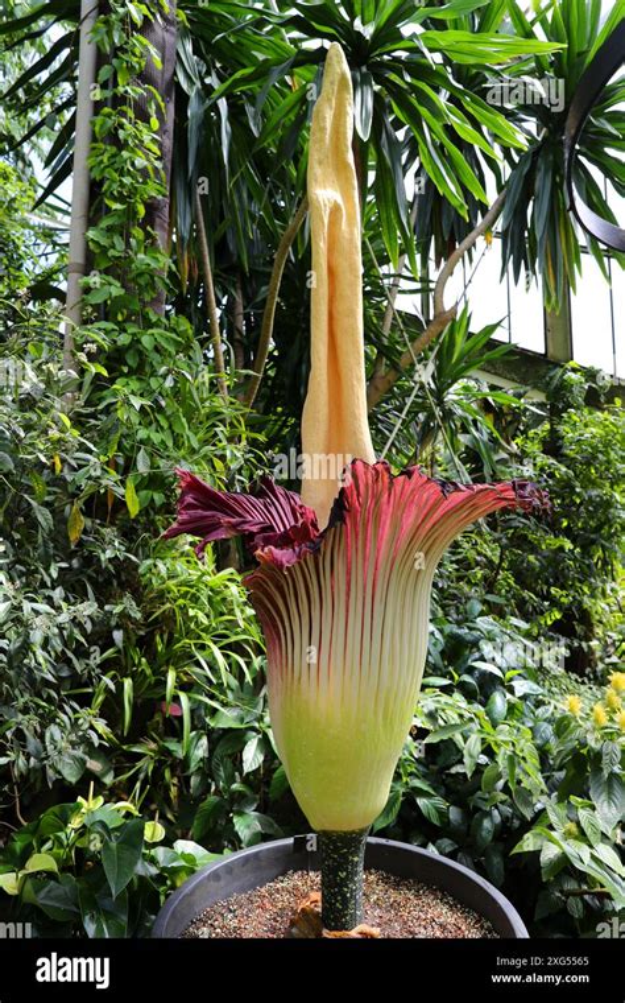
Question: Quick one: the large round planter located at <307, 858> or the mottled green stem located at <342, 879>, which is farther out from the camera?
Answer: The large round planter is more distant.

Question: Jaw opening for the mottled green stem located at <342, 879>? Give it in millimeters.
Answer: Maybe 75 mm.

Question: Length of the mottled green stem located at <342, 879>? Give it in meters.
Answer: Around 0.183 m long.

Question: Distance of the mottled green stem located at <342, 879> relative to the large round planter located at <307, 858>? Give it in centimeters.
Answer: About 48.6 cm, straight-line.

